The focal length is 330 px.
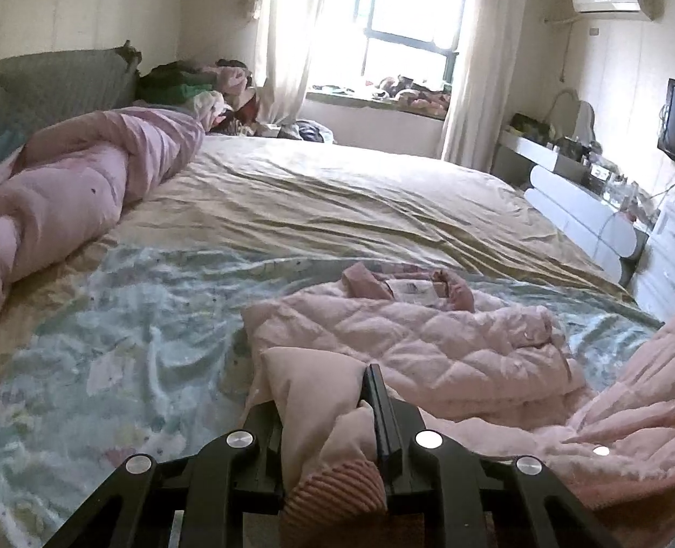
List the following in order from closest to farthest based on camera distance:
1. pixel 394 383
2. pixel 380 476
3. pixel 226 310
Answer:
pixel 380 476 → pixel 394 383 → pixel 226 310

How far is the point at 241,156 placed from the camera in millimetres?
1312

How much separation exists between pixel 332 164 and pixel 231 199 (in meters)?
0.55

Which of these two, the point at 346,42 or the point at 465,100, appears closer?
the point at 465,100

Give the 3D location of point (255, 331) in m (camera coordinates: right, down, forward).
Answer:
(-0.105, 0.073, 0.412)

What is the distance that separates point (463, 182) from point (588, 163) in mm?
1404

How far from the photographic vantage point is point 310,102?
8.317ft

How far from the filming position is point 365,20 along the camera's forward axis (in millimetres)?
2640

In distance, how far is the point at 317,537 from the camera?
6.1cm

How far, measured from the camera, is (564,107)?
217.2 centimetres

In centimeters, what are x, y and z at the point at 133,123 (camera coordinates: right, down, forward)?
(-55.2, -42.4, 71.9)

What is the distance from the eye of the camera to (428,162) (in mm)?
1605

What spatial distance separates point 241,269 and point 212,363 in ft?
0.74

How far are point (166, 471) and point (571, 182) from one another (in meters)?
2.45

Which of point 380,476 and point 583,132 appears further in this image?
point 583,132

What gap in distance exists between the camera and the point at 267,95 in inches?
88.91

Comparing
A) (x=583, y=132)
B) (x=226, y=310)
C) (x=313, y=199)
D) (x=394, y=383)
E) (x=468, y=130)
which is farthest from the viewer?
(x=468, y=130)

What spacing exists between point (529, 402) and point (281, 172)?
104.9cm

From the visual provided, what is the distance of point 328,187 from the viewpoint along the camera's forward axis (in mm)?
1044

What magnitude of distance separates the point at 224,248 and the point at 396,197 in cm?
60.6

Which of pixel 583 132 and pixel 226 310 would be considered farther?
pixel 583 132

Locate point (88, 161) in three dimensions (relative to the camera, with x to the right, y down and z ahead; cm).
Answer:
(-58.4, -28.1, 59.2)

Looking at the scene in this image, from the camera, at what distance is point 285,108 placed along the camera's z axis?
235.8 centimetres
